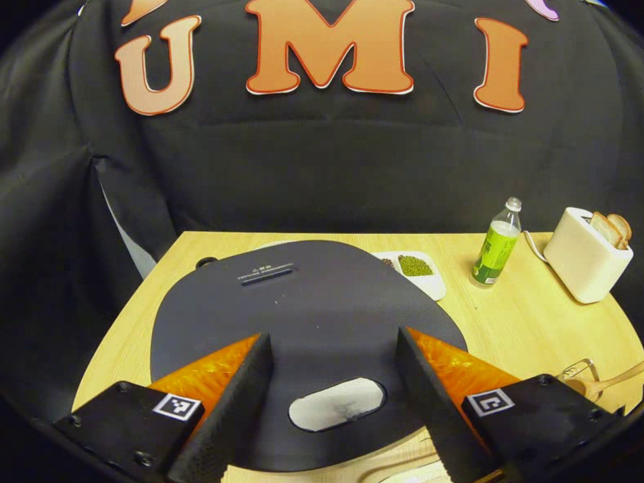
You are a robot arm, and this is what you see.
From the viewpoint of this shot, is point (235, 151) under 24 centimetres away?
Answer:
Nope
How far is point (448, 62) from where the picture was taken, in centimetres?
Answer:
38.5 centimetres or so.
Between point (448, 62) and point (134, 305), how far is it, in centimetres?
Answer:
Somewhere around 90.0 centimetres.
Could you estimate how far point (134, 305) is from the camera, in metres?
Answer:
Depth: 0.449 metres.
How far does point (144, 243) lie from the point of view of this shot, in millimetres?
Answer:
About 874 millimetres.
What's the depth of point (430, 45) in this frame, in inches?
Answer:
Depth: 14.4 inches.
